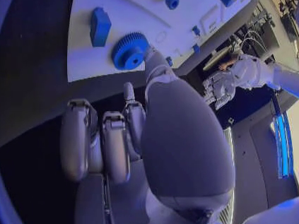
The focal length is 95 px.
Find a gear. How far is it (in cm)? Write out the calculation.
Pixel: (130, 50)
Opposite edges: (115, 66), (145, 37)
Size in the image = sqrt((145 - 115)^2 + (66 - 37)^2) = 42 px
Physical size ≈ 5.7 cm
Depth = focal length * physical size / size in the image = 95 * 5.7 / 42 = 12.9 cm
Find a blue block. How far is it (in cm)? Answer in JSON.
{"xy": [100, 27], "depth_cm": 6.1}
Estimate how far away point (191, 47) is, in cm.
29.6
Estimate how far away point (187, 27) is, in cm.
17.6
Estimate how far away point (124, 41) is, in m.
0.112
